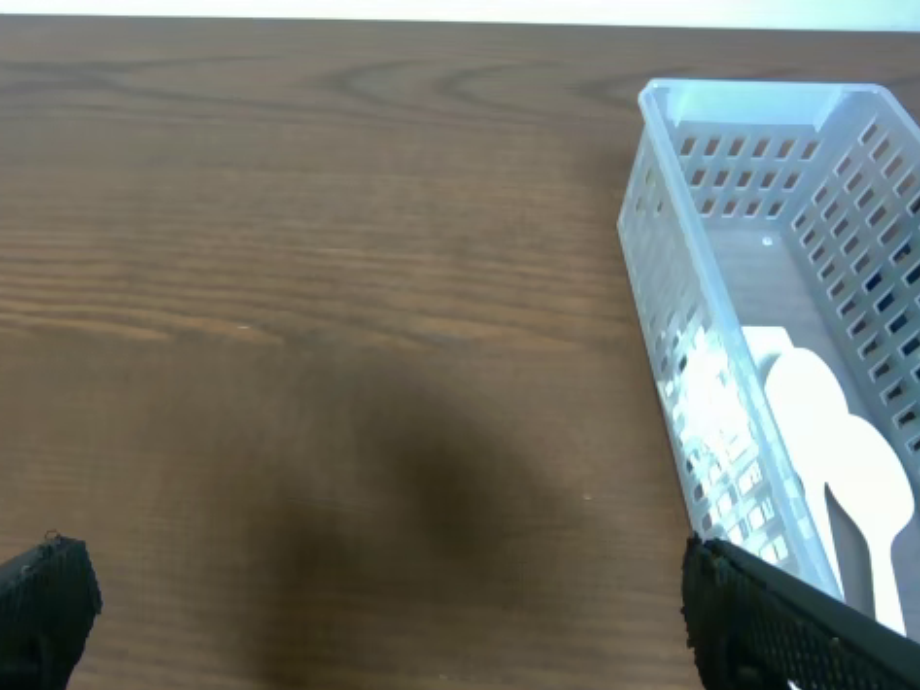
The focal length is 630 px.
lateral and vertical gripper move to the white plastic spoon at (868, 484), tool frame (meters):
right: 0.22, down: 0.11
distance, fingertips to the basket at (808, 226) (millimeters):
386
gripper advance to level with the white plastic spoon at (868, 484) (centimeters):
16
